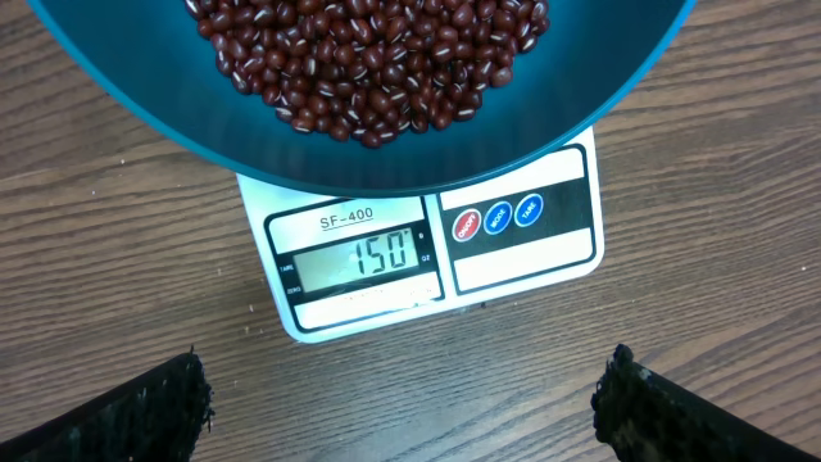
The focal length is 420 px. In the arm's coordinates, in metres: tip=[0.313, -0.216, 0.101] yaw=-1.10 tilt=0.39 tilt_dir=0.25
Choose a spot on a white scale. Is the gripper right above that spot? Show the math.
White scale: pixel (377, 262)
Where the gripper would land: (391, 290)
Offset right in the picture: about -0.007 m
Offset up in the picture: about 0.013 m
Picture right, in the arm's axes = (cos(yaw), sin(yaw)) = (cos(-1.10), sin(-1.10)) = (0.454, -0.891)
Picture up, in the arm's axes = (-sin(yaw), cos(yaw)) = (0.891, 0.454)
Move = offset right * picture right + offset up * picture up = -0.007 * (0.454, -0.891) + 0.013 * (0.891, 0.454) = (0.008, 0.012) m
Target = tip + move = (0.313, -0.216) + (0.008, 0.012) = (0.321, -0.204) m
Distance to move = sqrt(0.008^2 + 0.012^2) = 0.014 m
Lined up (within 0.02 m)? 0.014 < 0.02, so yes
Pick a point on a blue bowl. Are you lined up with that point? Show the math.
Blue bowl: pixel (132, 39)
Where the gripper would land: (391, 290)
Offset right in the picture: about -0.072 m
Offset up in the picture: about 0.083 m
Picture right, in the arm's axes = (cos(yaw), sin(yaw)) = (cos(-1.10), sin(-1.10)) = (0.454, -0.891)
Picture up, in the arm's axes = (-sin(yaw), cos(yaw)) = (0.891, 0.454)
Move = offset right * picture right + offset up * picture up = -0.072 * (0.454, -0.891) + 0.083 * (0.891, 0.454) = (0.041, 0.102) m
Target = tip + move = (0.313, -0.216) + (0.041, 0.102) = (0.354, -0.114) m
Distance to move = sqrt(0.041^2 + 0.102^2) = 0.110 m
Lined up (within 0.02 m)? 0.110 >= 0.02, so no
